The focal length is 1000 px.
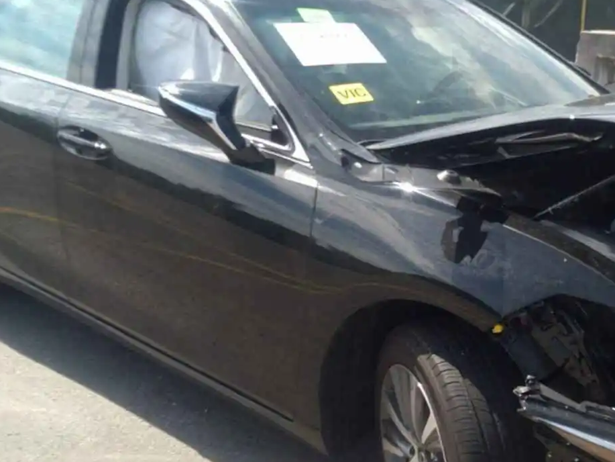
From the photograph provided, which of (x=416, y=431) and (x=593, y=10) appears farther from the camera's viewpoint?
(x=593, y=10)

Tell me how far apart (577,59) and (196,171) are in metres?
8.26

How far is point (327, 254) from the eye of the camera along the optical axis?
2819mm

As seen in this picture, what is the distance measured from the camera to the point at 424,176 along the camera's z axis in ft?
8.90

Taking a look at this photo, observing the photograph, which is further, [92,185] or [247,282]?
[92,185]

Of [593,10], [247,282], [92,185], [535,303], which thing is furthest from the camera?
[593,10]

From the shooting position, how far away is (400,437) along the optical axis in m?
2.82

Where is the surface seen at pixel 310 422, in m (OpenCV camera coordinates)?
(0.01, 0.57, 3.01)

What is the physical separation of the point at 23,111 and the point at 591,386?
2587 millimetres

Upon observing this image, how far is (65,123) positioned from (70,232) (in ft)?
1.30

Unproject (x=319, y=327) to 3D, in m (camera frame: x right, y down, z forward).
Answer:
(0.04, 0.28, 2.88)

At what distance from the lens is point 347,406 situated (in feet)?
9.73

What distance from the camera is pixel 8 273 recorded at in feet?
14.3

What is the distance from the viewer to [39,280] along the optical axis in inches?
163

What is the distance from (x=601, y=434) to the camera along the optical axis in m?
2.08

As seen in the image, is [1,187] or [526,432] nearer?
[526,432]

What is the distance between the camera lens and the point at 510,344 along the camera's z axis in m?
2.42

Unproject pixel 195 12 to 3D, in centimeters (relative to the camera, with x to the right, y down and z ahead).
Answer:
(-38, -74, 349)

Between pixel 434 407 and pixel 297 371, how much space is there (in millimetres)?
574

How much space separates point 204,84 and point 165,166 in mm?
391

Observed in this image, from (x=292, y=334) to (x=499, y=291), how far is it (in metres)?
0.79

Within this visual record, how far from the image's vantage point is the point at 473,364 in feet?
8.20

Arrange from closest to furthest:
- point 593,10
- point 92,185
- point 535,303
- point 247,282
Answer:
point 535,303
point 247,282
point 92,185
point 593,10
